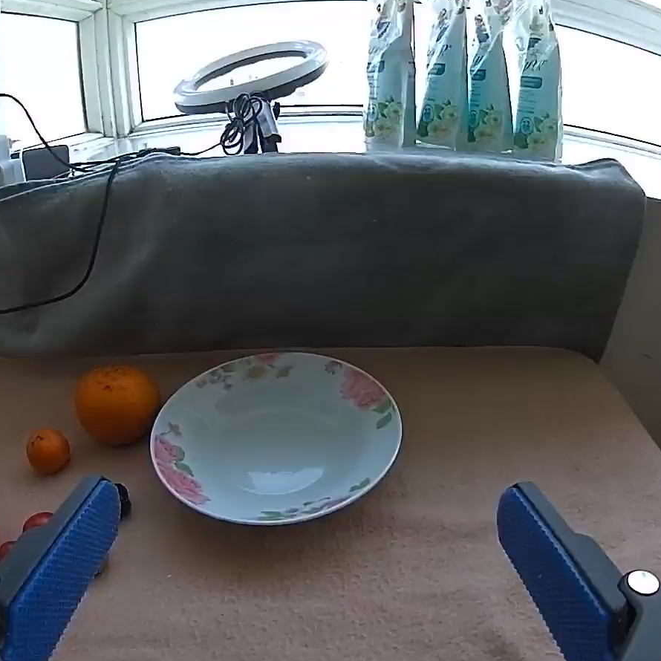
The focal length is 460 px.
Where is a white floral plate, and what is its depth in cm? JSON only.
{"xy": [271, 438], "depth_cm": 34.8}
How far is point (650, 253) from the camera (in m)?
0.358
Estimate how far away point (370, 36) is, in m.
0.463
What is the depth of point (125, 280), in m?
0.382
